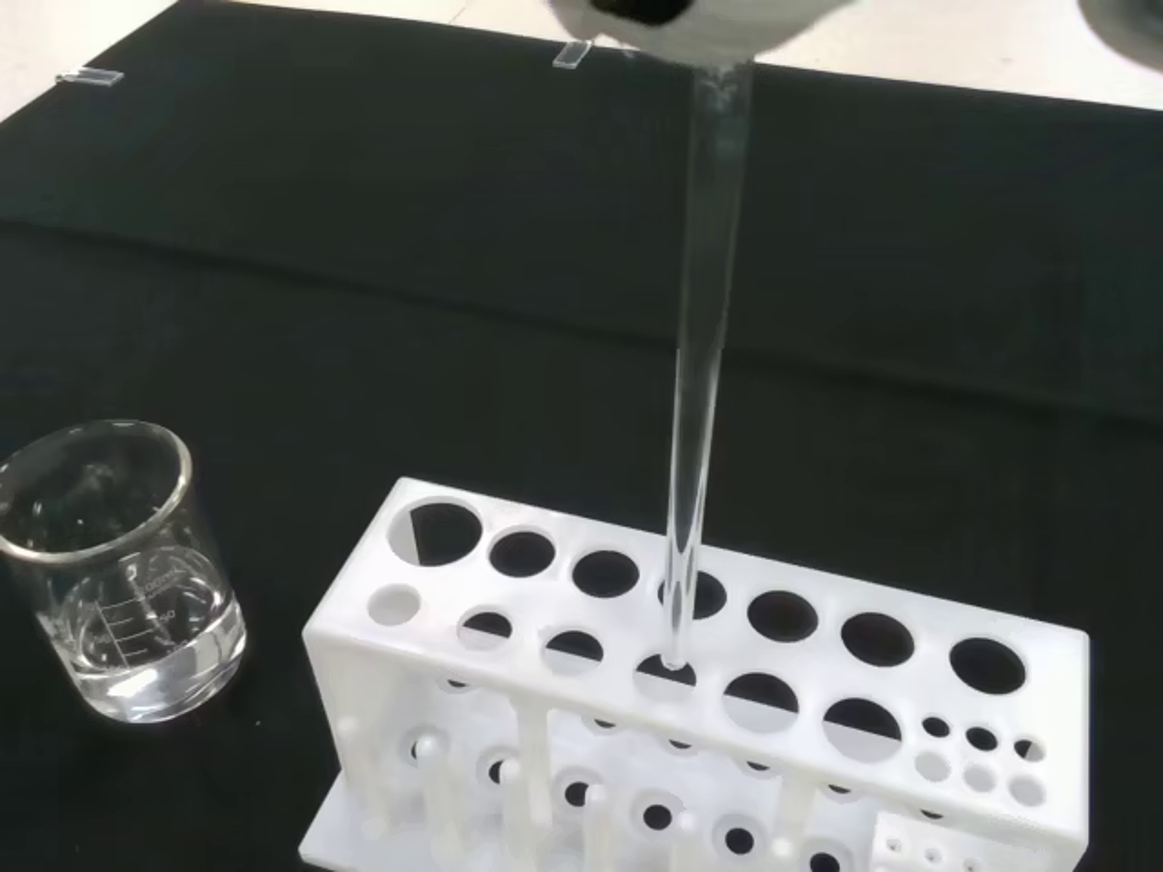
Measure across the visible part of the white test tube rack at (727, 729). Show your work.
True span ≈ 23.5 cm
Opposite edges: (315, 674), (1089, 674)
Span in the image = 1089 − 315 = 774 px
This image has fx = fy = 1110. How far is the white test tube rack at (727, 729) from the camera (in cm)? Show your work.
Depth = focal length × true span ÷ span in the image = 1110 × 23.5 ÷ 774 = 33.7 cm
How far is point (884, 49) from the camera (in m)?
2.407
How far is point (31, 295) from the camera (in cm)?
62.8
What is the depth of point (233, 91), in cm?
81.2
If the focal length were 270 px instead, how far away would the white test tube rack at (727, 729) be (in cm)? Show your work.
Depth = focal length × true span ÷ span in the image = 270 × 23.5 ÷ 774 = 8.2 cm
